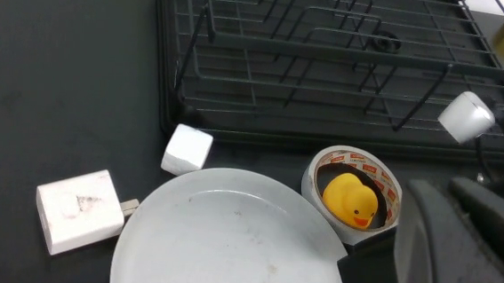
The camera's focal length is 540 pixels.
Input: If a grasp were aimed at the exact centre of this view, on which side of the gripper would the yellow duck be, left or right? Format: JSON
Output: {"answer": "right"}
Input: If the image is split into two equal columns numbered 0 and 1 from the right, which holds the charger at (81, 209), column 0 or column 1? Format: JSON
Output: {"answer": "column 1"}
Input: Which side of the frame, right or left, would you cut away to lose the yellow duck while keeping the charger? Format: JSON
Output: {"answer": "right"}
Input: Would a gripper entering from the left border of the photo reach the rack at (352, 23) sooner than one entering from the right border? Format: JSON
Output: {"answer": "no"}
